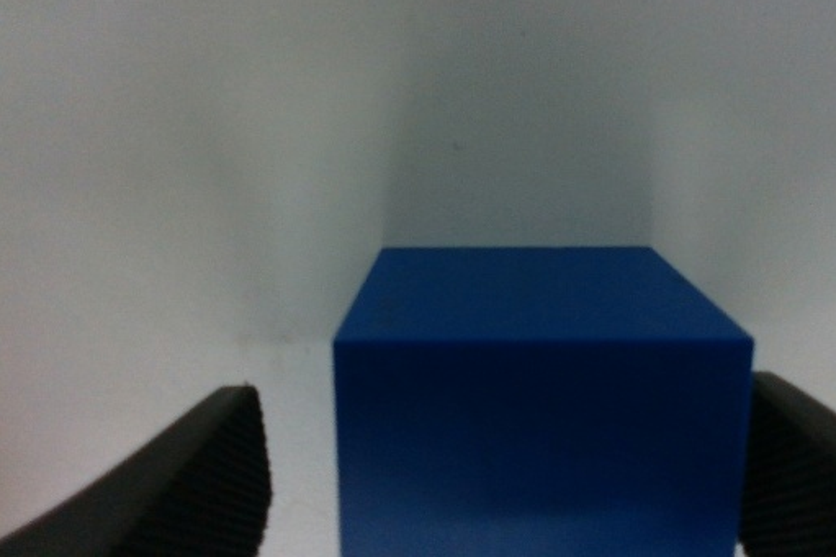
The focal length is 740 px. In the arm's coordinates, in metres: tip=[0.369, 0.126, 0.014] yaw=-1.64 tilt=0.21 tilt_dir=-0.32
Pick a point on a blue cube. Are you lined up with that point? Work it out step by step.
Blue cube: pixel (542, 395)
Spot straight below the gripper: (504, 465)
Offset right in the image ≈ 0.003 m
Offset up in the image ≈ 0.017 m
Image right, in the arm's axes = (cos(yaw), sin(yaw)) = (cos(-1.64), sin(-1.64)) = (-0.069, -0.998)
Image up, in the arm's axes = (-sin(yaw), cos(yaw)) = (0.998, -0.069)
Move = offset right × image right + offset up × image up = 0.003 × (-0.069, -0.998) + 0.017 × (0.998, -0.069) = (0.017, -0.004) m
Target = tip + move = (0.369, 0.126) + (0.017, -0.004) = (0.386, 0.122) m
Length of the move = √(0.017² + (-0.004)²) = 0.017 m
Lined up (within 0.02 m)? 0.017 < 0.02, so yes
